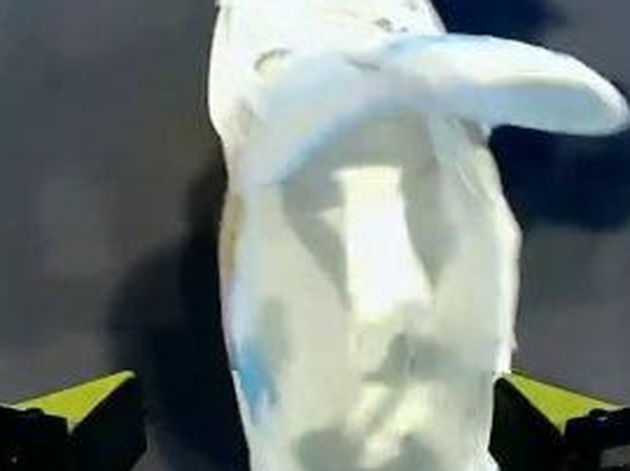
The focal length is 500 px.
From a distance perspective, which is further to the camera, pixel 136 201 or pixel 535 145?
pixel 535 145

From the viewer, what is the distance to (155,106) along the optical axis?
0.748ft

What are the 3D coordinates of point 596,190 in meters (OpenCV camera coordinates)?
(0.161, -0.023, 0.249)

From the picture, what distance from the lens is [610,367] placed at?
24.3cm

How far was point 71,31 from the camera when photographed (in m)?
0.226

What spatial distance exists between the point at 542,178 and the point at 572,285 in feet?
0.202

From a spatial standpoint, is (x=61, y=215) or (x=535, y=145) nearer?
(x=61, y=215)

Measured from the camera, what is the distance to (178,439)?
8.60 inches

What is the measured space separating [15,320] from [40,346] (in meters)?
0.019

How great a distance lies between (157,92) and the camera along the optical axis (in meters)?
0.228

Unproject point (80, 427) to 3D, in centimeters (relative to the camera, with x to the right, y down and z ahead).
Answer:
(-4.3, 3.6, 7.8)

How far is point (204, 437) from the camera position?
0.721 feet

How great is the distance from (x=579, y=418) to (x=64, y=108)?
0.817 feet

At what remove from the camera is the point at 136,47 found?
0.229 meters

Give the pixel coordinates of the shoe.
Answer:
[358, 301]

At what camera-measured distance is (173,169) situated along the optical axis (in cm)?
22.7

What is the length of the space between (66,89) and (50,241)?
0.256ft
